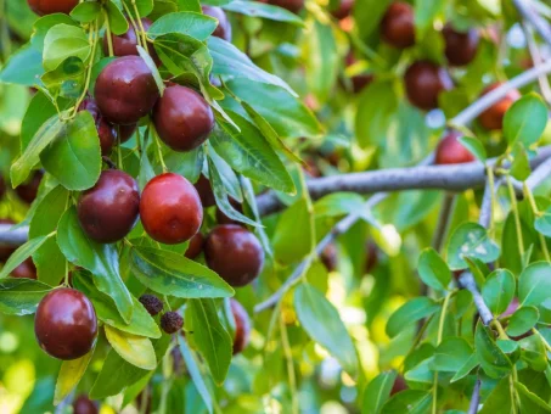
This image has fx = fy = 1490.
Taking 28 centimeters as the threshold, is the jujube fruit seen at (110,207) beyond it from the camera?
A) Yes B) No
A
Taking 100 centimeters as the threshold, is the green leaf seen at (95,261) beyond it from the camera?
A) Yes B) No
B
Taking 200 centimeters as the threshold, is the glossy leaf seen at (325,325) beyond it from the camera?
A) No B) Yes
A
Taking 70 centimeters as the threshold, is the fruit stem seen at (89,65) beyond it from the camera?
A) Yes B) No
B
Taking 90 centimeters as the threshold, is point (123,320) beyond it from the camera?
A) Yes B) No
B
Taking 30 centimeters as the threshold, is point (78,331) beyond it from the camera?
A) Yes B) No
A
